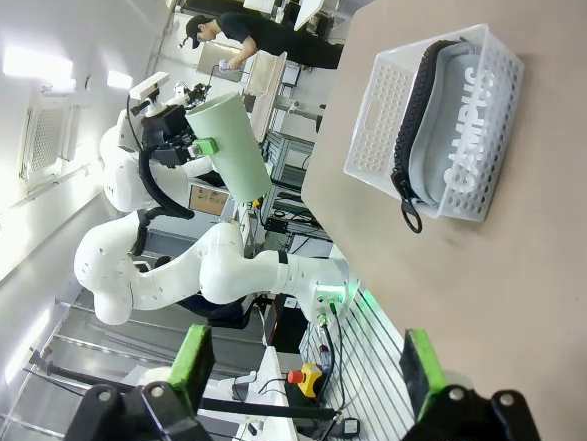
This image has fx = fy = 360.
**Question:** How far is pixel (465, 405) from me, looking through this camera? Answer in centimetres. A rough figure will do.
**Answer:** ~9 centimetres

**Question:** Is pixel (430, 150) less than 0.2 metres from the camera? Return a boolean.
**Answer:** false

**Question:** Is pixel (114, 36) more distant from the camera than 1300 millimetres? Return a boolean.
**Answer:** true

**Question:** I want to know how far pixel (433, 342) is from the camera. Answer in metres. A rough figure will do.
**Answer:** ~0.40 metres

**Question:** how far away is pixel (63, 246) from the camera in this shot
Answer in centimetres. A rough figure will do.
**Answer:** ~306 centimetres

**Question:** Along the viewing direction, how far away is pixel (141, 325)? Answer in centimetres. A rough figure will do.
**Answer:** ~344 centimetres

